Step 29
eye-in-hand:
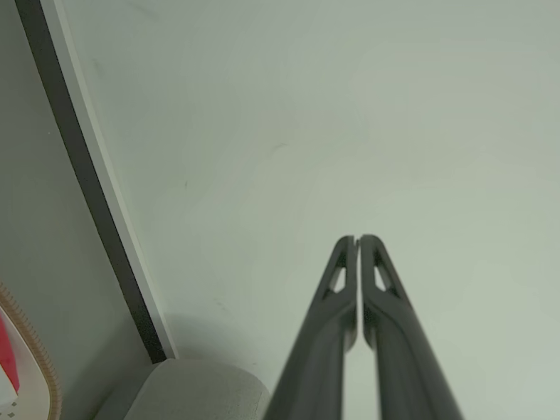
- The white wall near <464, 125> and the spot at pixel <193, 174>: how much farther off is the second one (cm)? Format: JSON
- {"answer_cm": 13.8}
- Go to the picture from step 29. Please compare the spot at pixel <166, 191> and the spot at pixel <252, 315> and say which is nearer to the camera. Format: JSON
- {"answer": "spot at pixel <166, 191>"}
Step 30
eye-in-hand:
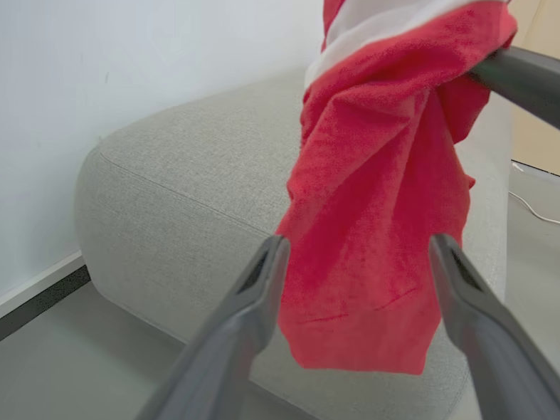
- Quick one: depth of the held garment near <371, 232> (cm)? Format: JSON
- {"answer_cm": 15.6}
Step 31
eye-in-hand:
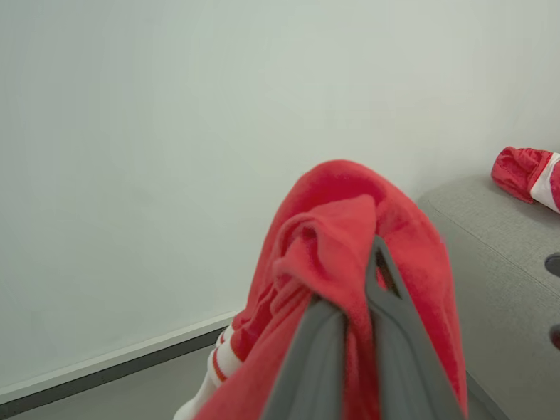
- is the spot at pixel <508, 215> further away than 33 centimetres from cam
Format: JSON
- {"answer": true}
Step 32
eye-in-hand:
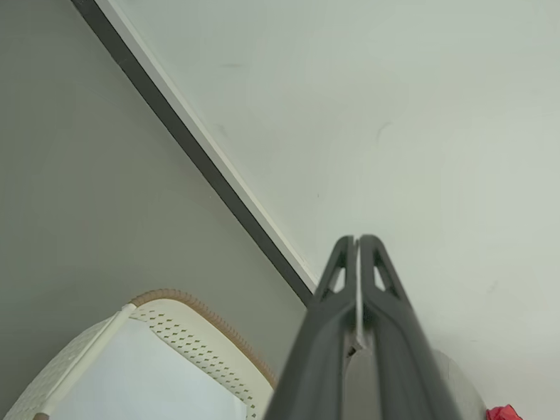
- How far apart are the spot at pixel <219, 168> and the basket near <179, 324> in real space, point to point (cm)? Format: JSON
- {"answer_cm": 33.8}
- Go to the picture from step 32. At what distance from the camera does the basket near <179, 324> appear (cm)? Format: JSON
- {"answer_cm": 47.4}
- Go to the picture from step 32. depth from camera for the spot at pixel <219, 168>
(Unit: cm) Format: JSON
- {"answer_cm": 72.2}
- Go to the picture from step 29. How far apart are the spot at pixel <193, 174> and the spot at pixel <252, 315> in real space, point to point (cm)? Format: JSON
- {"answer_cm": 34.3}
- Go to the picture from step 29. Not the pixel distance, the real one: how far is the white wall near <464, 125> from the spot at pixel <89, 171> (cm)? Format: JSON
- {"answer_cm": 66.2}
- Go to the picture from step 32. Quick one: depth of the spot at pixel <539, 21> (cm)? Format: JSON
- {"answer_cm": 41.9}
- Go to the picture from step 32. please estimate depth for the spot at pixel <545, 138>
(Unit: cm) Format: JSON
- {"answer_cm": 48.9}
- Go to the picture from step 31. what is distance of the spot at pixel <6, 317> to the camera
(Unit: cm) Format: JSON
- {"answer_cm": 60.3}
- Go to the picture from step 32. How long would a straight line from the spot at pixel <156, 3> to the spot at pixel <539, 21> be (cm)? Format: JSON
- {"answer_cm": 58.3}
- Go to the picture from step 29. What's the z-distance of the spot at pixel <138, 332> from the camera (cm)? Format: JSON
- {"answer_cm": 87.7}
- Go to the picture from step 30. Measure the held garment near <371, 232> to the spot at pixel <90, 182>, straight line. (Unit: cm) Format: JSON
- {"answer_cm": 41.6}
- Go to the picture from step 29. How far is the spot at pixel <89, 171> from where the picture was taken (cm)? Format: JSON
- {"answer_cm": 69.4}
